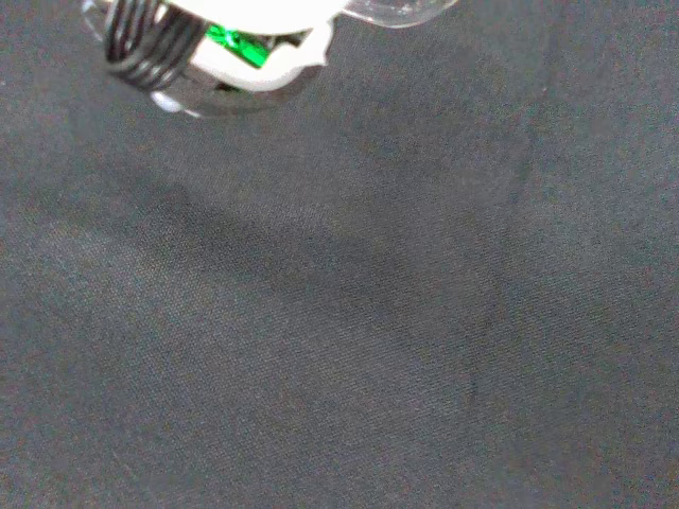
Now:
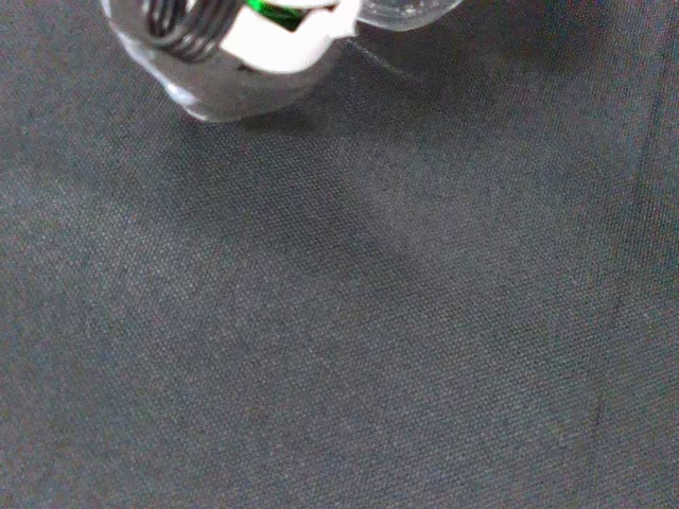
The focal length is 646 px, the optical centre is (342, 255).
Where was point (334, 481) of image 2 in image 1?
[282, 444]
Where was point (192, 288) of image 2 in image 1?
[182, 308]
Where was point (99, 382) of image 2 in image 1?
[115, 375]
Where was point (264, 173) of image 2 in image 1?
[235, 223]
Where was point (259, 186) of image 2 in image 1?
[231, 233]
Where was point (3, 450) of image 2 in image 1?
[48, 423]
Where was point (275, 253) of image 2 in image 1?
[242, 282]
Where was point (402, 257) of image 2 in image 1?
[335, 284]
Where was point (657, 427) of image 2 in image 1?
[515, 407]
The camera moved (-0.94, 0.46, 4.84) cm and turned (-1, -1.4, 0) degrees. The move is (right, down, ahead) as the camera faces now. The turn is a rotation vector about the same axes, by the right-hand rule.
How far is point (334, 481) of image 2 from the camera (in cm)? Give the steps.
Match in image 1: (282, 444)
Lens distortion: small
Corrected for the turn = (282, 444) rotated by (1, 1.4, 0) degrees = (298, 431)
Parallax in y = 431 - 481 = -50 px
Pixels from centre = 431 - 255 = 176 px
Depth = (focal length × move down - pixels from centre × move ahead) / parallax = (646 × 0.46 - 176 × 4.84) / (-50) = (297.16 - 851.84) / (-50) = -554.68 / (-50) = 11.1 cm
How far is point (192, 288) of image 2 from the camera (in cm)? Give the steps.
Match in image 1: (182, 308)
Lens distortion: small
Corrected for the turn = (182, 308) rotated by (1, 1.4, 0) degrees = (199, 296)
Parallax in y = 296 - 288 = 8 px, too small to triangulate
Depth by eye ≈ 12.0 cm
